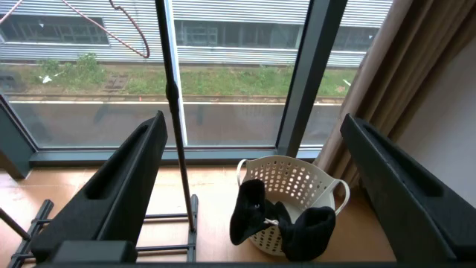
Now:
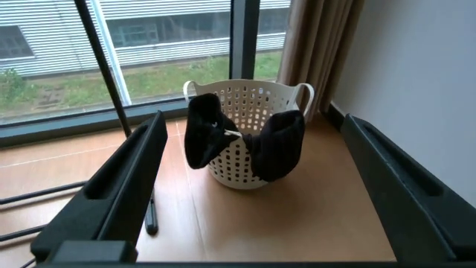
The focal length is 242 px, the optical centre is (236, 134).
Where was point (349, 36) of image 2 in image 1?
[446, 66]
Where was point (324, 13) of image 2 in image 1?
[421, 36]
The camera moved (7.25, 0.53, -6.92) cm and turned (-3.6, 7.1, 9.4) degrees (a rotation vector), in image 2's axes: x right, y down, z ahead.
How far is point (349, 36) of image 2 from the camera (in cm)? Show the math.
Same point in image 1: (446, 66)
Lens distortion: small
Corrected for the turn = (446, 66) rotated by (3.6, -7.1, -9.4) degrees = (389, 27)
Disparity in x = 389 − 349 = 40 px
Pixels from centre = 389 − 236 = 153 px
Depth = (focal length × move right − pixels from centre × move ahead) ÷ disparity = (242 × 7.25 − 153 × (-6.92)) ÷ 40 = (1754.5 − (-1058.76)) ÷ 40 = 2813.26 ÷ 40 = 70.3 cm
